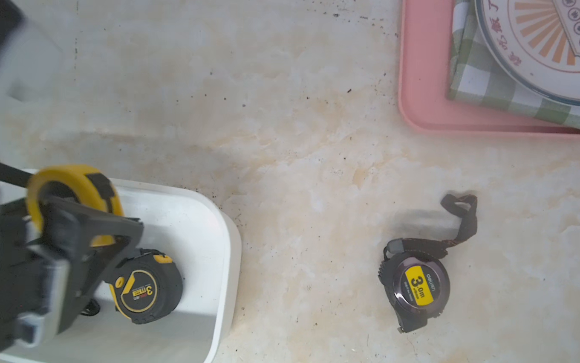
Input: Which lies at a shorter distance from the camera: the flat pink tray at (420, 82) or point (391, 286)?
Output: point (391, 286)
